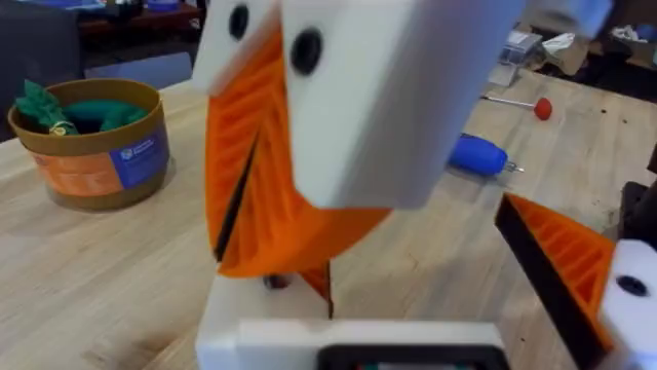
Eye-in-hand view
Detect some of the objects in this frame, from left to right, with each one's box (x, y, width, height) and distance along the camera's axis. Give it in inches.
- dark gray chair: [0, 0, 83, 142], 39.6 in
- brown round container: [8, 78, 160, 132], 14.7 in
- green cloth: [15, 80, 64, 56], 14.6 in
- green cloth: [64, 100, 83, 32], 15.8 in
- blue screwdriver: [449, 134, 76, 43], 19.1 in
- red screwdriver: [480, 96, 72, 24], 25.9 in
- clear plastic box: [489, 30, 53, 56], 28.5 in

